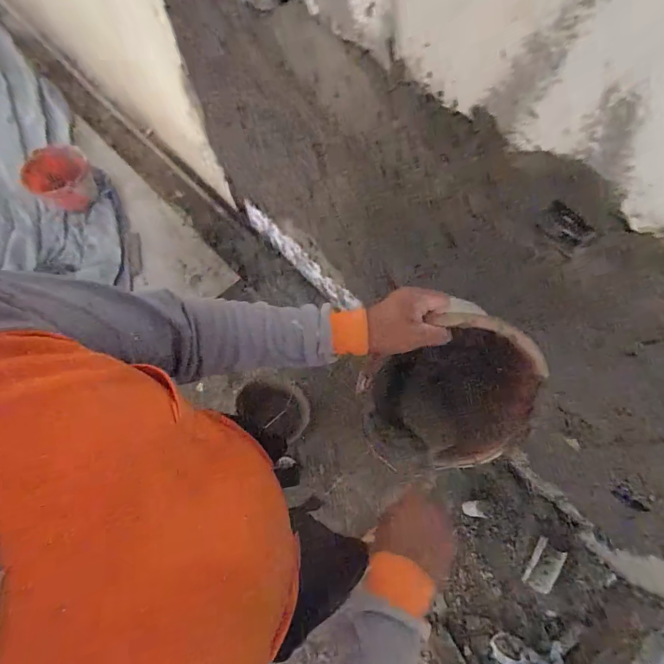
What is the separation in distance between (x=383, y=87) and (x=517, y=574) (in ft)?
4.353

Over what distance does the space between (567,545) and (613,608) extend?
0.174 meters

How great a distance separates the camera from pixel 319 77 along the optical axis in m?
0.773

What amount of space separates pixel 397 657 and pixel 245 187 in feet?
4.389

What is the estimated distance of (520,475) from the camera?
1200 mm

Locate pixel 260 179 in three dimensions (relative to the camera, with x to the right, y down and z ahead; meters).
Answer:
(-0.227, -0.484, 1.280)

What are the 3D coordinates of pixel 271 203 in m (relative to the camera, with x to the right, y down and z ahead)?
(-0.198, -0.425, 1.329)

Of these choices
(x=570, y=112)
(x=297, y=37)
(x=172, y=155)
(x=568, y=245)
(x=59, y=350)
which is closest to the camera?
(x=59, y=350)

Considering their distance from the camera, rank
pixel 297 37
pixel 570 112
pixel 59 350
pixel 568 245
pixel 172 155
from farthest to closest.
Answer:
pixel 172 155 → pixel 297 37 → pixel 568 245 → pixel 570 112 → pixel 59 350

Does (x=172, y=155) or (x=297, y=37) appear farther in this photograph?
(x=172, y=155)

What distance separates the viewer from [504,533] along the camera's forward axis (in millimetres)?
1210

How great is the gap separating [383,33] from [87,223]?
55.41 inches

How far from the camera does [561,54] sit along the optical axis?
0.414 meters

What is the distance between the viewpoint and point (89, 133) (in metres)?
1.642

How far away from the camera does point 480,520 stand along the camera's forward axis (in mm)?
1235

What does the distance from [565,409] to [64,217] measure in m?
1.756

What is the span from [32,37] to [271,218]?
1463 mm

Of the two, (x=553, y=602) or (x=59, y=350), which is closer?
(x=59, y=350)

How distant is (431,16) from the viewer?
1.671 feet

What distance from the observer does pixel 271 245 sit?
1.479m

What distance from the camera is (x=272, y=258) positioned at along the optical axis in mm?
1485

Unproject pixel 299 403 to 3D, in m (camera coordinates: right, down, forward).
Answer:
(-0.039, 0.088, 0.487)

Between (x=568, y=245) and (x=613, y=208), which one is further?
(x=568, y=245)
